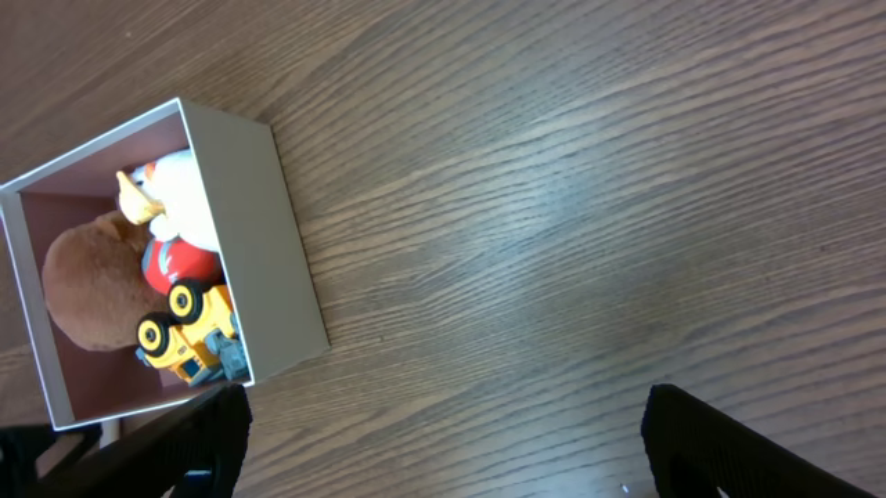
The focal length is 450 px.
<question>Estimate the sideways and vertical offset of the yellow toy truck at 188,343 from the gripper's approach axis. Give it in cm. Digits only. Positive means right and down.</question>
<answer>(-18.9, 13.4)</answer>
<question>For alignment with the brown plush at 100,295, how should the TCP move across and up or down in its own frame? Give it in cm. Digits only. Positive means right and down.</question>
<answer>(-25.9, 10.3)</answer>
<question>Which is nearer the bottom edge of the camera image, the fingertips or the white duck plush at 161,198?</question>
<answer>The fingertips.</answer>
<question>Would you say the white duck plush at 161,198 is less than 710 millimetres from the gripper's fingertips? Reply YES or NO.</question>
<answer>YES.</answer>
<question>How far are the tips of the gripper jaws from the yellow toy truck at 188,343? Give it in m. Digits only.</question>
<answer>0.308</answer>
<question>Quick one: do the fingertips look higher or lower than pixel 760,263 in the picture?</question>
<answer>Lower.</answer>
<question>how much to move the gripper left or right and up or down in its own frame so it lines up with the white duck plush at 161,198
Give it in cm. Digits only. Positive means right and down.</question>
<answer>(-21.8, 3.9)</answer>
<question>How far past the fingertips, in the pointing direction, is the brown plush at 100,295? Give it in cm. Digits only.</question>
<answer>21.9</answer>
